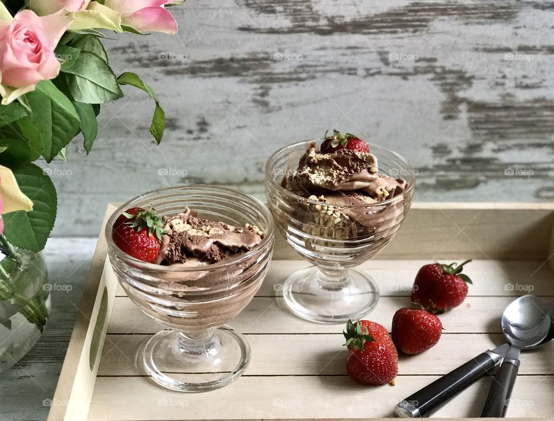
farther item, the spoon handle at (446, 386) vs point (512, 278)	point (512, 278)
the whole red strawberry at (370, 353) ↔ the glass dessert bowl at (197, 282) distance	11 cm
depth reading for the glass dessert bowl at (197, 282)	49 cm
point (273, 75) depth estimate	65 cm
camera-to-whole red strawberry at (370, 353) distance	52 cm
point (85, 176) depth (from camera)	69 cm
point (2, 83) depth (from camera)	43 cm
